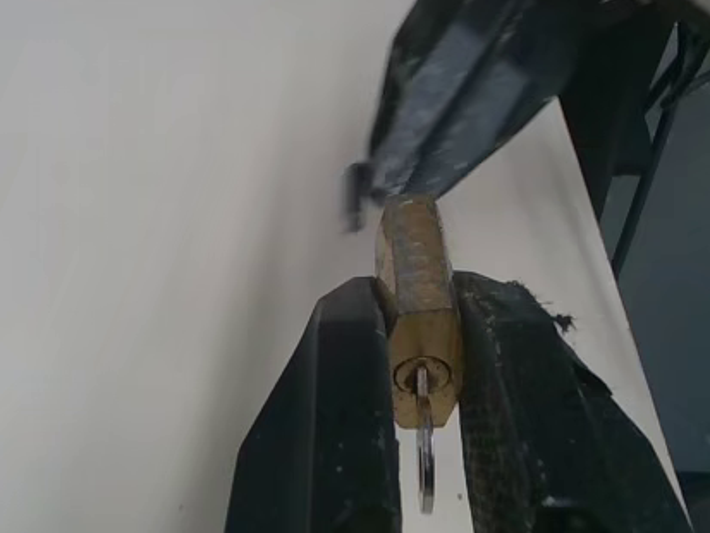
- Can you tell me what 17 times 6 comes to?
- 17 times 6 is 102.
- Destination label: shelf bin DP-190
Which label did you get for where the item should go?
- Shelf bin DP-190
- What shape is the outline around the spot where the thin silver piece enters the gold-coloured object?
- It is round, like a small circle.
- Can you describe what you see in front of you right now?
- My dark gripper fingers are holding a brass lock with a key in it over a plain white surface. Another dark, blurry gripper-like tool reaches in from the top, close to the lock. On the right, past the edge of the white surface, there is a grey area with some dark bars.
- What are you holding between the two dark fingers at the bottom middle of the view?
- It looks like a brass lock body with a silver key sticking out of it.
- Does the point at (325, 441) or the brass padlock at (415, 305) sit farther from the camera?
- the brass padlock at (415, 305)
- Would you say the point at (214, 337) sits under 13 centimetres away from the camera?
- no
